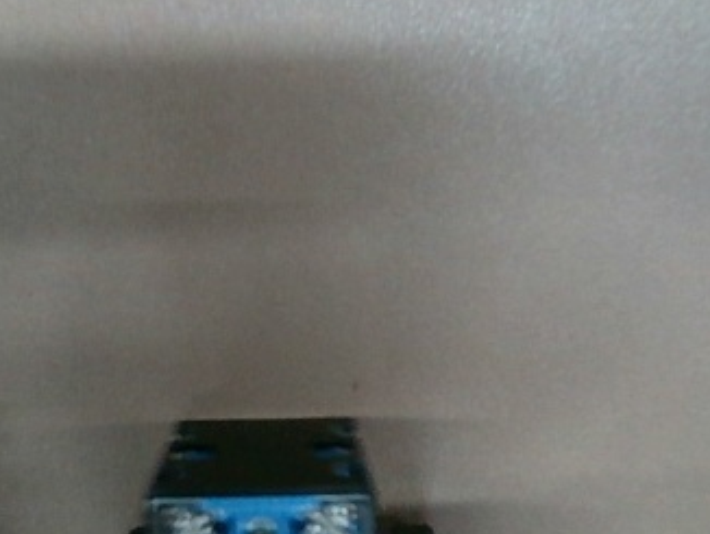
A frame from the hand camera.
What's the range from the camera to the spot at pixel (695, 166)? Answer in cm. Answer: ~15 cm
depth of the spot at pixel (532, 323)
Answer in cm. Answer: ~15 cm
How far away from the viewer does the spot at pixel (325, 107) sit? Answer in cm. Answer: ~14 cm
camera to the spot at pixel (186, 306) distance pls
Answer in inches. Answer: ~6 in
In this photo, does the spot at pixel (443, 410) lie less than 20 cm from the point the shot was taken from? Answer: yes
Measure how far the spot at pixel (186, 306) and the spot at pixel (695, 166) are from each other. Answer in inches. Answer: ~4 in
